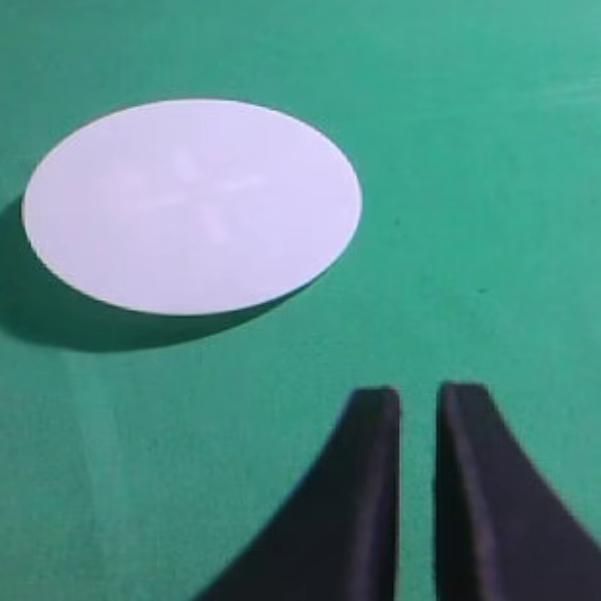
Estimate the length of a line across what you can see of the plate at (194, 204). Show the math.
True size ~ 11.8 cm
Opposite edges: (22, 207), (361, 207)
Size in the image = 361 - 22 = 339 px
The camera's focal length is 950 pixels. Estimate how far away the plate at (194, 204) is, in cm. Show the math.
Depth = focal length * true size / size in the image = 950 * 11.8 / 339 = 33.1 cm
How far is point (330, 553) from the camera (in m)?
0.080
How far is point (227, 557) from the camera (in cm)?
24.4
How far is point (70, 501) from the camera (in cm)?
25.8
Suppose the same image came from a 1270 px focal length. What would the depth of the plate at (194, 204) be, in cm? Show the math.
Depth = focal length * true size / size in the image = 1270 * 11.8 / 339 = 44.2 cm
